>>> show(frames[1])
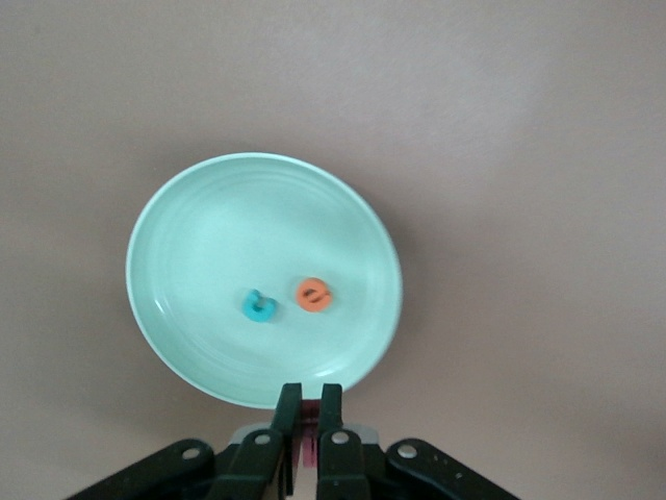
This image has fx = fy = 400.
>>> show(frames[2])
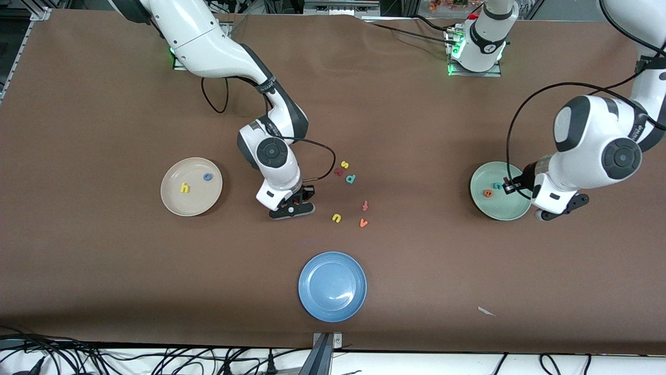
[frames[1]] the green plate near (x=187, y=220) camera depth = 29.3 centimeters
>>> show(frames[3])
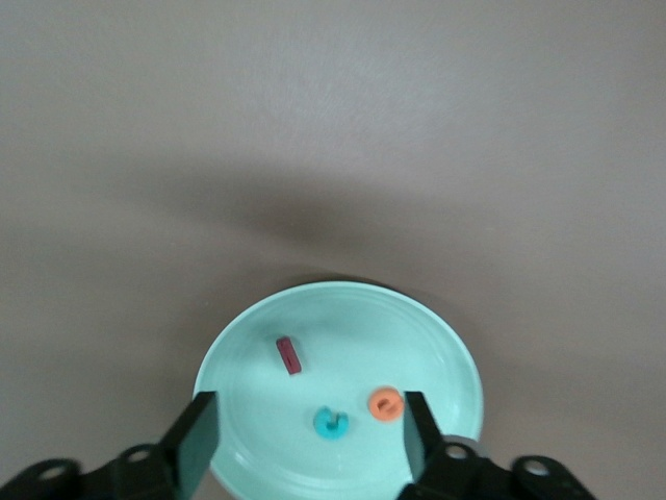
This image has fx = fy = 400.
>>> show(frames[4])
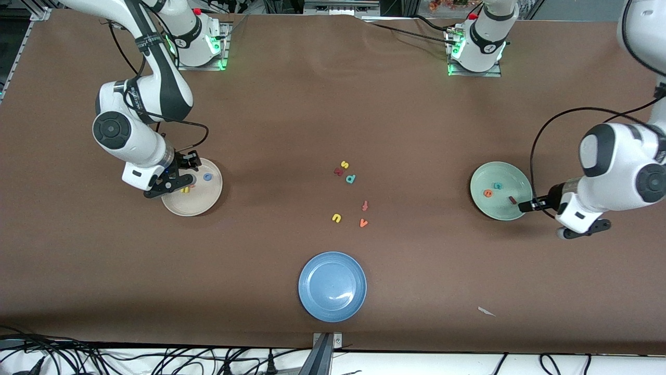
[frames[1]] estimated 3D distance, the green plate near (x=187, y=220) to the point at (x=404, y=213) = 15.8 centimeters
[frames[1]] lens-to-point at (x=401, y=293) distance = 31.3 centimeters
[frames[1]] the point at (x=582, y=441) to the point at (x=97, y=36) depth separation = 8.2 centimeters
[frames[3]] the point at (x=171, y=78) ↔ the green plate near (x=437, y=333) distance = 23.3 centimeters
